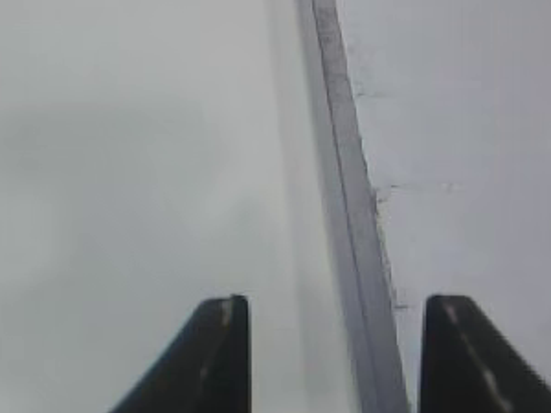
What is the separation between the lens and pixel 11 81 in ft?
1.18

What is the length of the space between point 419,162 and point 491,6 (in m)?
0.09

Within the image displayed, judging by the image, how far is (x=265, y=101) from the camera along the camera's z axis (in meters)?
0.35

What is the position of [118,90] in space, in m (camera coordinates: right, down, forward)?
(-0.062, -0.046, 0.356)

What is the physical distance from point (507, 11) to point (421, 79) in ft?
0.17

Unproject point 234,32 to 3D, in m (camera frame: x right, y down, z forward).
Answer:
(-0.017, -0.073, 0.373)

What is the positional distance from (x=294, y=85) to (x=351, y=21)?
37mm

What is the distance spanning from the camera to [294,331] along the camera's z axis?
0.30 meters

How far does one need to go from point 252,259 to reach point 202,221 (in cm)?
2.4

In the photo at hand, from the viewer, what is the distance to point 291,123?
13.66 inches

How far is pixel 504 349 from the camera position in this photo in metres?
0.10

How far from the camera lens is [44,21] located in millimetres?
375

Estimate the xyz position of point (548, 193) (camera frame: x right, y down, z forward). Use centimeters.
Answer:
(9.8, -0.5, 32.0)

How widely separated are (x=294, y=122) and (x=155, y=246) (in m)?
0.07

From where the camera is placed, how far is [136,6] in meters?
0.38

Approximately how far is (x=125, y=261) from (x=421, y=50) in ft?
0.47

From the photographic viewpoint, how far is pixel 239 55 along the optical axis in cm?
36.5

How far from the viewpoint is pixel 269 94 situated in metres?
0.35
